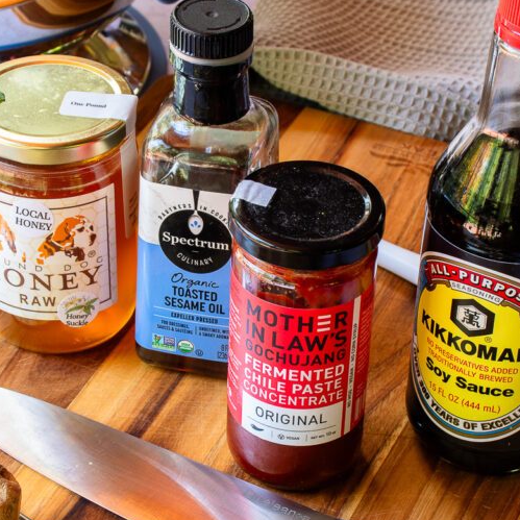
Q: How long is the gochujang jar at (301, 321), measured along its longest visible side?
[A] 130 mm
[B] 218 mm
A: A
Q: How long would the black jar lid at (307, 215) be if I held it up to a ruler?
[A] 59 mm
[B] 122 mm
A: A
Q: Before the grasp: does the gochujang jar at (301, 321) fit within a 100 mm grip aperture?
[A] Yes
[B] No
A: A
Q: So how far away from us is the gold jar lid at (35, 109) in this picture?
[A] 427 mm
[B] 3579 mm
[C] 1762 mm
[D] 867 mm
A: D
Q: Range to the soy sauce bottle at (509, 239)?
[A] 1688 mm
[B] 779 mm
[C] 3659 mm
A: B
